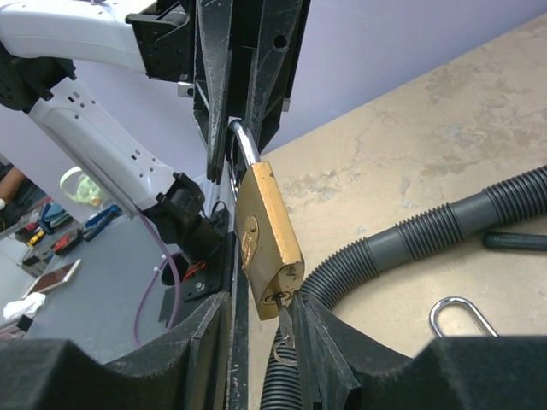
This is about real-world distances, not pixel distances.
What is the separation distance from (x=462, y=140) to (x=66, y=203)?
3.486 ft

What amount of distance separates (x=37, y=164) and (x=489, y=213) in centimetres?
107.8

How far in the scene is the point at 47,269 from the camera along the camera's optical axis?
950 mm

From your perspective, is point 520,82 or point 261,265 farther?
point 520,82

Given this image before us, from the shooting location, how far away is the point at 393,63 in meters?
0.740

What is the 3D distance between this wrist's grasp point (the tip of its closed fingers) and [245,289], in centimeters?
41.1

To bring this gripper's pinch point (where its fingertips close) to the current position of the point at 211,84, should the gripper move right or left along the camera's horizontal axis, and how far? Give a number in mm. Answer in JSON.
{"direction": "left", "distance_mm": 29}

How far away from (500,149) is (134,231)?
0.737 m

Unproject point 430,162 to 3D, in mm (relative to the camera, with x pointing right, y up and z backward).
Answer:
(227, 61, -542)

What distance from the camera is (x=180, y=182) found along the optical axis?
0.566 m

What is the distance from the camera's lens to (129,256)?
783mm

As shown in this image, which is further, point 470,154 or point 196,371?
point 470,154

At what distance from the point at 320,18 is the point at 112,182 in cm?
47.6

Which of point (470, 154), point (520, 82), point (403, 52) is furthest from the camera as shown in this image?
point (403, 52)

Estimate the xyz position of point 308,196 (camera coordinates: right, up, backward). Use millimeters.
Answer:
(58, 14, -634)

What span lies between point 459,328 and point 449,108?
39.4cm

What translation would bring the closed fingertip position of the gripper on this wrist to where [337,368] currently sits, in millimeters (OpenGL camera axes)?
(16, 10, 82)

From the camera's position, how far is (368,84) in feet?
2.502

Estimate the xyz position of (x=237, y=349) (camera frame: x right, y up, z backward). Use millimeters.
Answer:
(-47, -187, -474)

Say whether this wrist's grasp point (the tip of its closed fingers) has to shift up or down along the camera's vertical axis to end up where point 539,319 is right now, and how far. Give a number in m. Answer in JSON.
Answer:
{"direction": "down", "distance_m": 0.063}

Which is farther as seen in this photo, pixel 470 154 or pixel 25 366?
pixel 470 154

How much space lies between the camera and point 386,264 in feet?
1.390

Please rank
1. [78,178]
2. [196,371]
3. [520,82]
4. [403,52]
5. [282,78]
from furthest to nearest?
[78,178], [403,52], [520,82], [282,78], [196,371]

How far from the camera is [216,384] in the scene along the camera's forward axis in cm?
9.6

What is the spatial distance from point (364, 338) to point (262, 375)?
15.02 inches

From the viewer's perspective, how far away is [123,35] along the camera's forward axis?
341 mm

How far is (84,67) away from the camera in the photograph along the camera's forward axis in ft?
2.462
